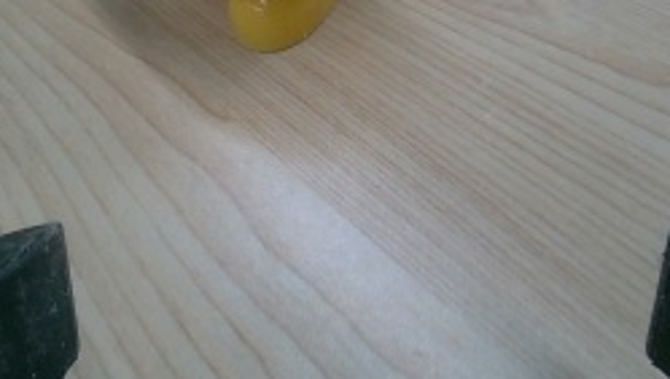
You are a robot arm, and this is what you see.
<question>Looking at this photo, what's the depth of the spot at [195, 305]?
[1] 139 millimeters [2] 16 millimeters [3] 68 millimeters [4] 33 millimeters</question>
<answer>1</answer>
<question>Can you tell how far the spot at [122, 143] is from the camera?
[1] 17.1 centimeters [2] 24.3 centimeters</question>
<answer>1</answer>
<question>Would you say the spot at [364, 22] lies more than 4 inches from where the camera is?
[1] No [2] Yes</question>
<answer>2</answer>
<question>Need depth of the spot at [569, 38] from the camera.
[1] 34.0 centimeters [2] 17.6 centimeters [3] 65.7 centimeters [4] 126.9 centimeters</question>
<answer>2</answer>
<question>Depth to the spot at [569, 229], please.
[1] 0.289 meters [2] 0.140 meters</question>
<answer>2</answer>
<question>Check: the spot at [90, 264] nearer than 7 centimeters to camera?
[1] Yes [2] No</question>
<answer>2</answer>
